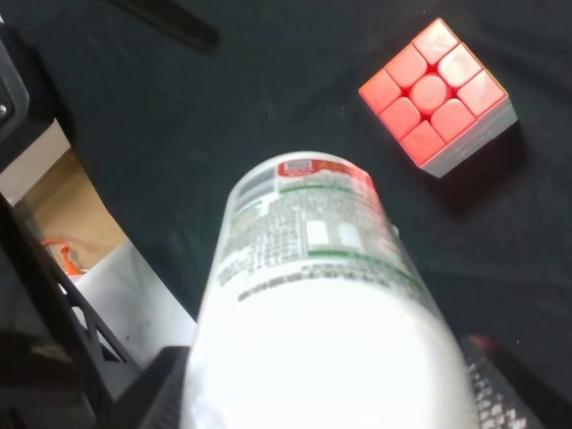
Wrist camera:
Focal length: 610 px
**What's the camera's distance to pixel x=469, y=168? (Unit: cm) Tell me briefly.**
Looks like 36.7 centimeters.

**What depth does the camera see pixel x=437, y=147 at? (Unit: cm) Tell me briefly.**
About 31.7 centimeters.

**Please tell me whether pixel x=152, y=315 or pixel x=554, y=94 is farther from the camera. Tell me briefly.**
Looks like pixel x=152, y=315.

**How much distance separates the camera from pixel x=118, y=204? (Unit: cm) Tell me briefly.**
Roughly 47.1 centimeters.

